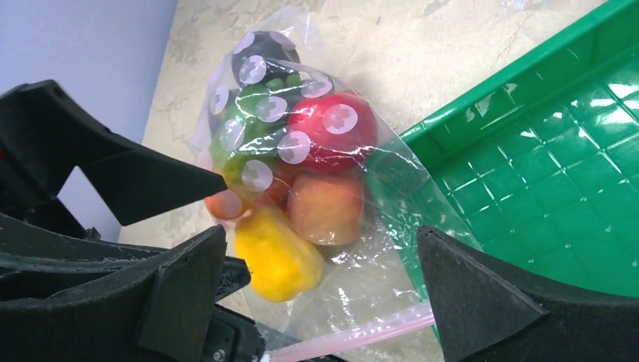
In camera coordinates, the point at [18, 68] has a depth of 50 cm.
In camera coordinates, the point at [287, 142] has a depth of 24 cm.
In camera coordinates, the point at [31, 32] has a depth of 51 cm.
